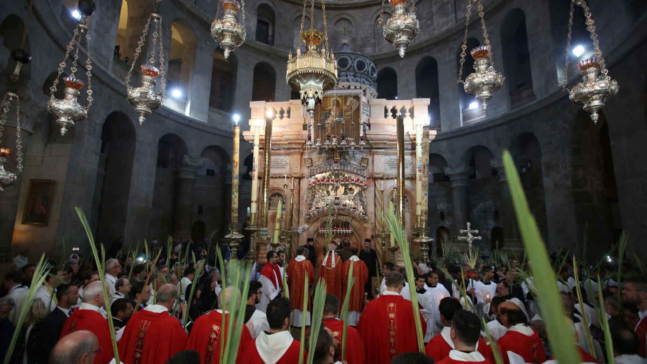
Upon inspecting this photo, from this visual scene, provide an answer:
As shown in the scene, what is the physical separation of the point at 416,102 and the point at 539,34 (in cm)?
752

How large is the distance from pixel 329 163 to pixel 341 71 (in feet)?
18.4

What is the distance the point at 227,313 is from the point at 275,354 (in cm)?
90

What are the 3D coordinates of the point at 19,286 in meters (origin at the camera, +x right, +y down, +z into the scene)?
(-3.89, 1.33, 4.41)

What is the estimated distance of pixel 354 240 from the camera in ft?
37.9

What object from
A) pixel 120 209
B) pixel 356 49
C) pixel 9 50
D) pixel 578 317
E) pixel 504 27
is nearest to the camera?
pixel 578 317

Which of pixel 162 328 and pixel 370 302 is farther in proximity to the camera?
pixel 370 302

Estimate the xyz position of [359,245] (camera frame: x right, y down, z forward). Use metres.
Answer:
(1.21, 2.12, 11.50)

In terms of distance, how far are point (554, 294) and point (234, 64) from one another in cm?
2174

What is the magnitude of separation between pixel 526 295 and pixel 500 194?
496 inches

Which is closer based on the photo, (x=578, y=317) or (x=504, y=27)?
(x=578, y=317)

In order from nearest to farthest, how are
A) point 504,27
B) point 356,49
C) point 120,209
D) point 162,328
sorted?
point 162,328, point 120,209, point 504,27, point 356,49

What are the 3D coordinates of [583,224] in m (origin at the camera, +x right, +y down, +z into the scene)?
(9.53, 1.56, 12.63)

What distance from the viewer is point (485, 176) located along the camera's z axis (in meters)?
19.6

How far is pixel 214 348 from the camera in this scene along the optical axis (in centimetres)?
319

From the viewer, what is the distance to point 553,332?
0.46 m

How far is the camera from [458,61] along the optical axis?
20250 millimetres

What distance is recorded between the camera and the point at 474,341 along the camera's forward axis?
261 cm

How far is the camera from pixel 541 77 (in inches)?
572

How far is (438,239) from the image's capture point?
63.7 ft

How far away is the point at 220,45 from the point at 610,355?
6809mm

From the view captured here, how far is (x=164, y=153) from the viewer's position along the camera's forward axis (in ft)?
63.2

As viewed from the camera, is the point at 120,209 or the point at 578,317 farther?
the point at 120,209
